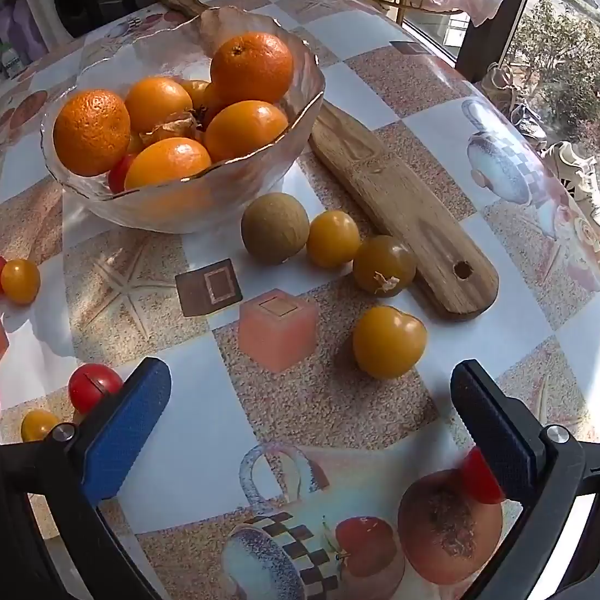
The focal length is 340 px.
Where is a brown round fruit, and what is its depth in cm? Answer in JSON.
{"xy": [383, 266], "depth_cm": 11.4}
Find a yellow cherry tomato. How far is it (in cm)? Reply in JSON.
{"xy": [389, 340], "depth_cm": 10.1}
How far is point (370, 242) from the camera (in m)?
0.119
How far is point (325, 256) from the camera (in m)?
0.125
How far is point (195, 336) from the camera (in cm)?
12.1
